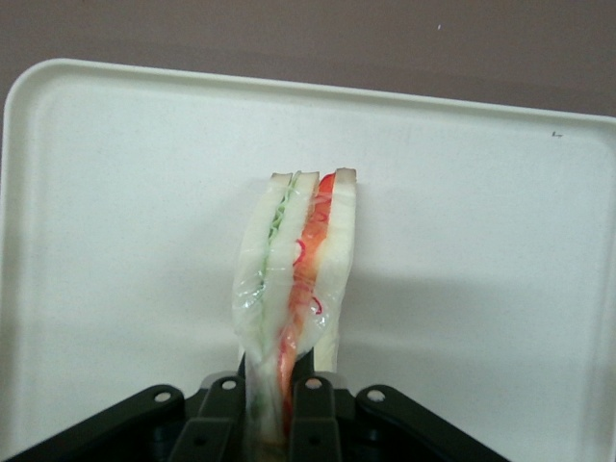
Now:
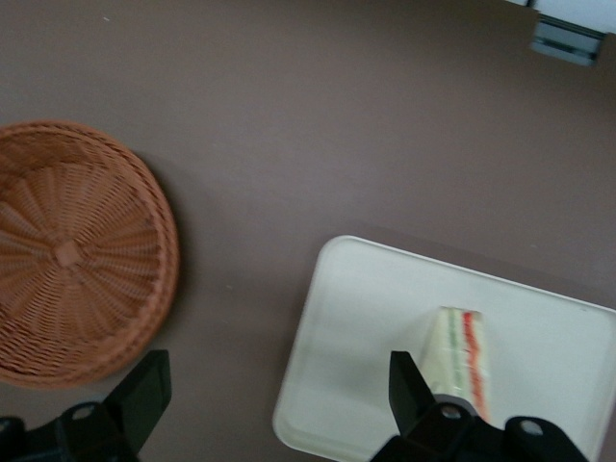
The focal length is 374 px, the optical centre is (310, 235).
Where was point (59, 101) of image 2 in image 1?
out of view
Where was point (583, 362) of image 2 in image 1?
[572, 237]
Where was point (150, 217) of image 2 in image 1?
out of view
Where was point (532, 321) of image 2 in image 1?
[464, 177]
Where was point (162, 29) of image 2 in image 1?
out of view
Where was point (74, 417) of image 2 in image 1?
on the gripper
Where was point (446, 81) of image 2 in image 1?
out of view
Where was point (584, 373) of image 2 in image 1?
[577, 258]
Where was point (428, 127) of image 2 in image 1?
out of view
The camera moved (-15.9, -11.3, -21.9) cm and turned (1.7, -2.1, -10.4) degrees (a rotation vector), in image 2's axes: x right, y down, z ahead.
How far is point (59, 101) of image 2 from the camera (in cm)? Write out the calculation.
In image 1: out of view, so can't triangulate
Estimated depth ≈ 45.2 cm
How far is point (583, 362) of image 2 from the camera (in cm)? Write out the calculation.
In image 1: (572, 237)
Lens distortion: small
With the camera's turn undone = (572, 237) rotated by (-1.7, 2.1, 10.4) degrees = (588, 298)
Parallax in y = 298 - 362 = -64 px
Pixels from centre = 298 - 235 = 63 px
Depth = (focal length × move down - pixels from centre × move ahead) / parallax = (374 × (-11.3) - 63 × (-21.9)) / (-64) = (-4226.2 - (-1379.7)) / (-64) = -2846.5 / (-64) = 44.5 cm
